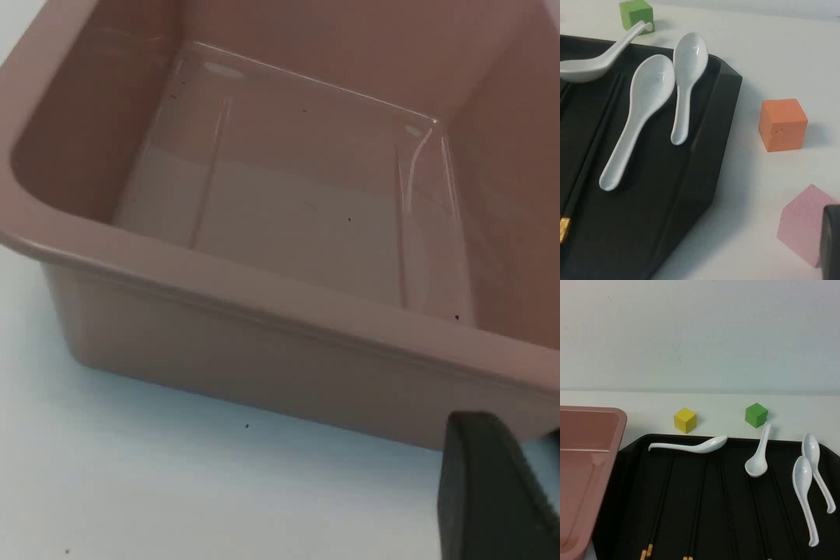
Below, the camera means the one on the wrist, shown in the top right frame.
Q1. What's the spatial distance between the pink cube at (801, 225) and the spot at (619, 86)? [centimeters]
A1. Approx. 27.5 centimeters

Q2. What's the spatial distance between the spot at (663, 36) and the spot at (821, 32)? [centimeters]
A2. Approx. 24.0 centimeters

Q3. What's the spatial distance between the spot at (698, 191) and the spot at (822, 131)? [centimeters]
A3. Approx. 16.1 centimeters

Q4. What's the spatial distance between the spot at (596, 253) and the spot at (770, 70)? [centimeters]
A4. Approx. 30.4 centimeters

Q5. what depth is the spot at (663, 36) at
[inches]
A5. Approx. 21.2 inches

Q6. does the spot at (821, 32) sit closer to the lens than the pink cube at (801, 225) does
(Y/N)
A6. N

